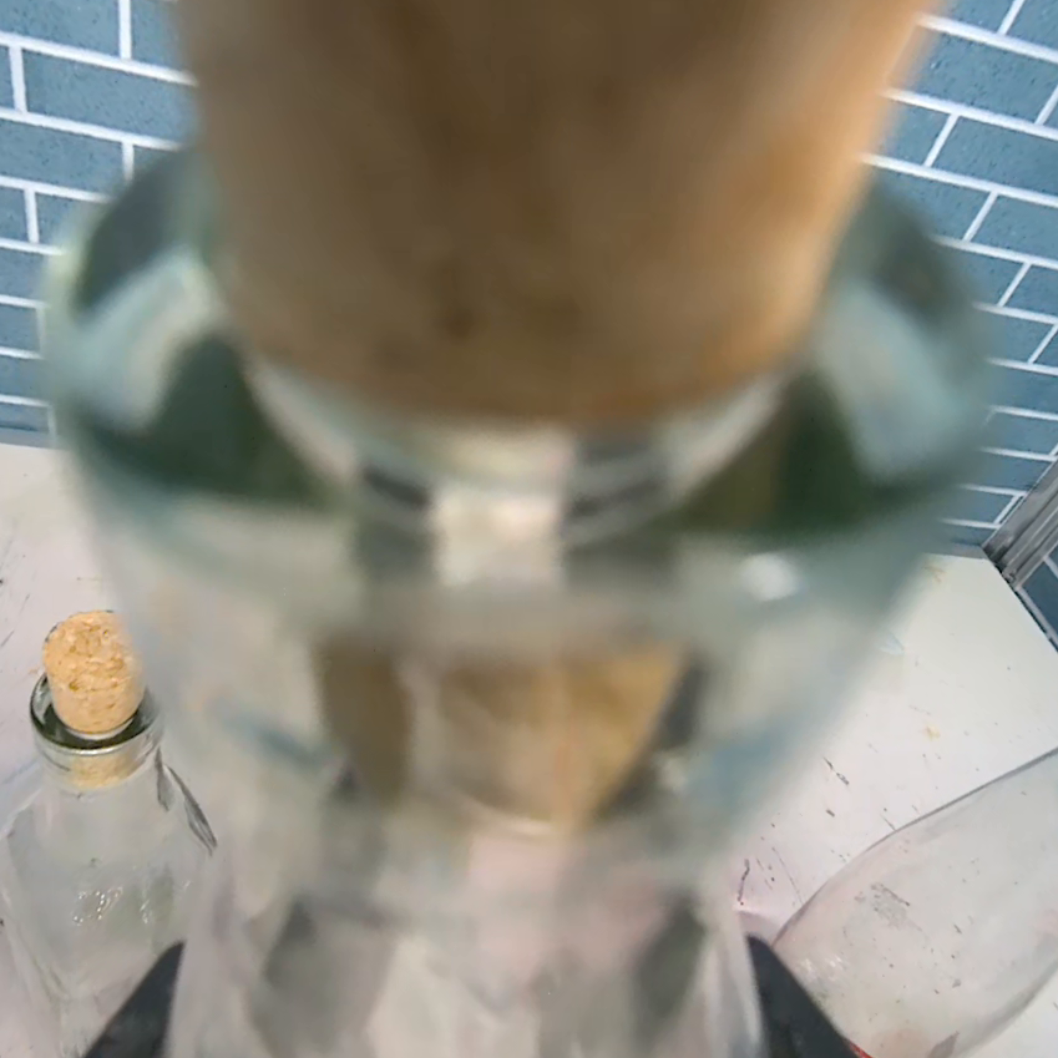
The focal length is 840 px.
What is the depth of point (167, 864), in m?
0.239
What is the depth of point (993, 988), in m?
0.305
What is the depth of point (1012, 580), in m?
0.798
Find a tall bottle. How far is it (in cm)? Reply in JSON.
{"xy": [935, 934], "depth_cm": 31.1}
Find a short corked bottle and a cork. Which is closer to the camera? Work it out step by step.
Short corked bottle: pixel (105, 840), depth ≈ 22.1 cm
Cork: pixel (87, 658), depth ≈ 19.5 cm
Compare the depths: 19.5 < 22.1
Closer to the camera: cork
